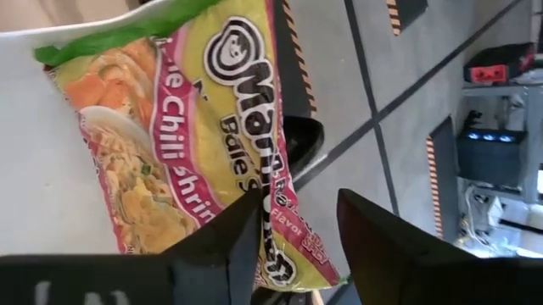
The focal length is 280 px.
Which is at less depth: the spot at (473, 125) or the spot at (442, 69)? The spot at (442, 69).
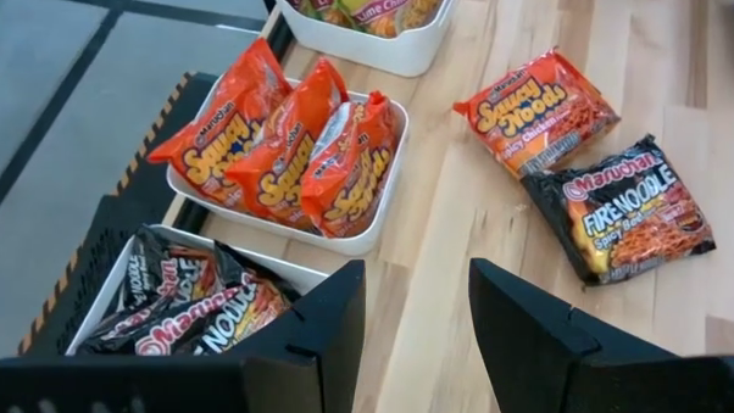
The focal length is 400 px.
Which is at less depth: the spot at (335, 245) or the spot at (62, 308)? The spot at (335, 245).
